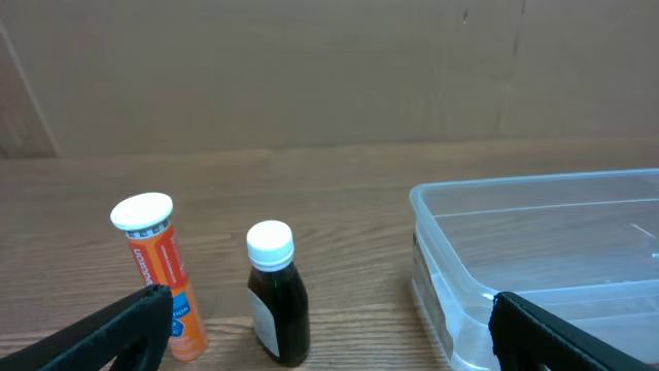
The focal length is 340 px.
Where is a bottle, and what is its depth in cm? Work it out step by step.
Location: (278, 293)
Endpoints: (250, 298), (304, 289)
Span in the image = sqrt((304 - 250)^2 + (298 - 289)^2) = 55 px
Physical span ≈ 3.9 cm
Distance from the camera = focal length * physical span / span in the image = 340 * 3.9 / 55 = 24.1 cm
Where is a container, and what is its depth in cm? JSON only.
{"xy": [546, 237], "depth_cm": 33.8}
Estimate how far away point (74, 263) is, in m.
0.354
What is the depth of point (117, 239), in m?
0.388
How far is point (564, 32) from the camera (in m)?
0.564
